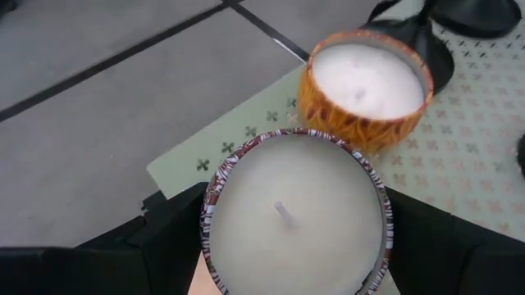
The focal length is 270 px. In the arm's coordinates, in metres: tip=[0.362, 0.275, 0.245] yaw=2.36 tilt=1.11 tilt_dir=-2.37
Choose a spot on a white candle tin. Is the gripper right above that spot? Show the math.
White candle tin: at (297, 215)
Going straight down, the gripper lands at: (289, 196)
Gap right in the image ≈ 0.001 m
Gap up in the image ≈ -0.016 m
Image right, in the arm's axes = (cos(yaw), sin(yaw)) = (cos(2.36), sin(2.36)) = (-0.710, 0.704)
Image up, in the arm's axes = (-sin(yaw), cos(yaw)) = (-0.704, -0.710)
Move = gap right × image right + gap up × image up = 0.001 × (-0.710, 0.704) + (-0.016) × (-0.704, -0.710) = (0.011, 0.012) m
Target = tip + move = (0.362, 0.275) + (0.011, 0.012) = (0.373, 0.287) m
Length of the move = √(0.011² + 0.012²) = 0.016 m
Lined up (within 0.02 m)? 0.016 < 0.02, so yes
